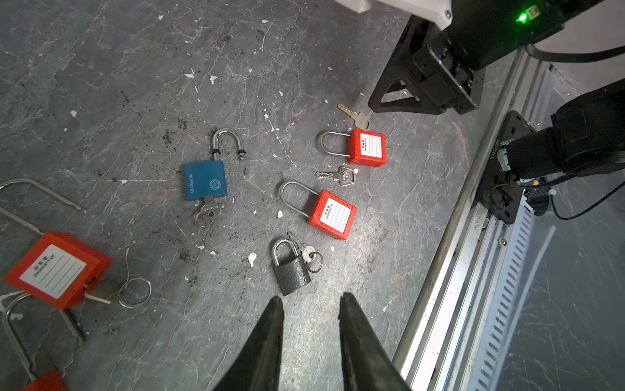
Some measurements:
Where would you grab the blue padlock seen at (204,179), its left or right side, to pull it in toward the middle of the image?
(A) left
(B) right
Answer:
B
If you stood behind the camera looking the way it points, which hand would be on the side of the blue padlock seen at (204,179): right or left?
(A) right
(B) left
Answer:
B
In pixel coordinates where y counts downward from the top row, which of the black padlock seen at (290,270) or the blue padlock seen at (204,179) has the larger y value?
(A) the blue padlock
(B) the black padlock
Answer:
B
